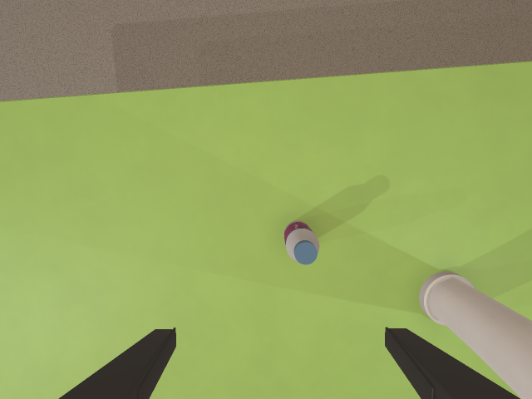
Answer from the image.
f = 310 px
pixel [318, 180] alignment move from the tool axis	Right: 0.084 m and up: 0.053 m.
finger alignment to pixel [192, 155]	Left: 0.133 m and up: 0.097 m.
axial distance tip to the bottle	0.277 m.
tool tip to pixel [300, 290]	0.437 m.
